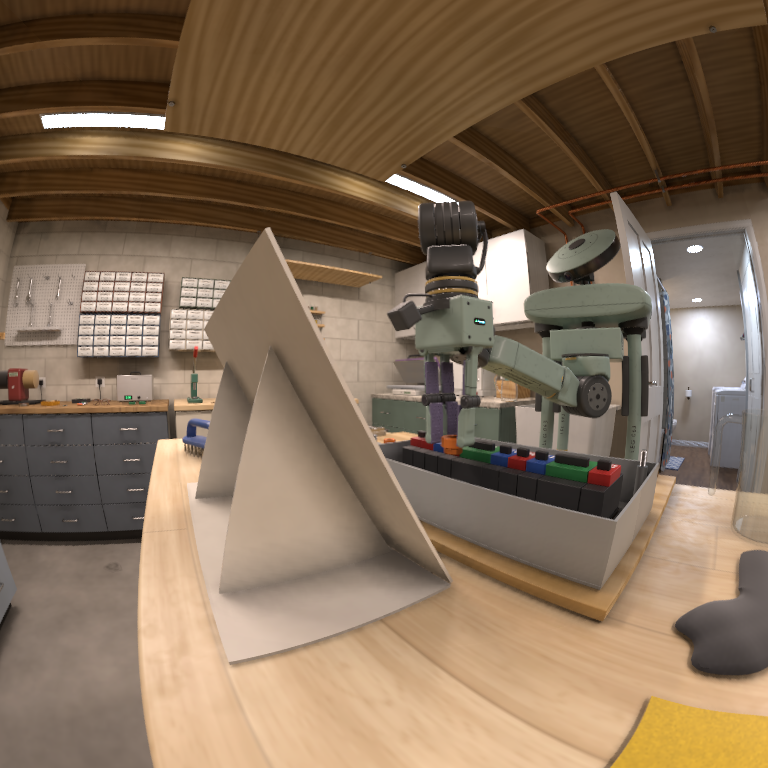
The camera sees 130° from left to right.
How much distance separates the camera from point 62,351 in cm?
169.6

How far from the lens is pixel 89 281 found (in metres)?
1.693

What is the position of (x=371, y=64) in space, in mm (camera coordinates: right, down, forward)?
(-34, -873, 629)

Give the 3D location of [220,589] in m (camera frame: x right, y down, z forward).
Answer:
(-0.135, 0.170, 0.221)

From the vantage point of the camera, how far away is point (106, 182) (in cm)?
133.9

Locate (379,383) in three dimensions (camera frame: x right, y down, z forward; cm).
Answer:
(-4.5, -0.5, 337.9)

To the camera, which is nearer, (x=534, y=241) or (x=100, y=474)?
(x=100, y=474)

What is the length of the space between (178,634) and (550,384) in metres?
0.784

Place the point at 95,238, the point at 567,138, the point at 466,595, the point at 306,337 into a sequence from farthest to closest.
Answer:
the point at 95,238 > the point at 567,138 > the point at 466,595 > the point at 306,337

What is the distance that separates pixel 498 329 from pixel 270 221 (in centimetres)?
210.2

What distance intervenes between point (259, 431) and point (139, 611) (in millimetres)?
187

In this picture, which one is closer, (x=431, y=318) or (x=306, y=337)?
(x=306, y=337)

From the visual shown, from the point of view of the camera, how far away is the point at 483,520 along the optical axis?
11.58 inches

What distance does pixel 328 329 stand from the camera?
119.61 inches

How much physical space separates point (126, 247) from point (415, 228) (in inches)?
96.91

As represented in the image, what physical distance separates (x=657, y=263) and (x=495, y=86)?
2.892m

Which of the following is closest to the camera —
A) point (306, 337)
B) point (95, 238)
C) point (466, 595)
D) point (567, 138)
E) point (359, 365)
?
point (306, 337)

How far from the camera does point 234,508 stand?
23.3cm

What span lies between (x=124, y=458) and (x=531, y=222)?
3.435 meters

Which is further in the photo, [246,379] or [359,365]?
[359,365]

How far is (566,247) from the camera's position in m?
0.855

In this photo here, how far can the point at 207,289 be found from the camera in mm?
2245

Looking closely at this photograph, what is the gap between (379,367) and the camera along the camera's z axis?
3.376 metres
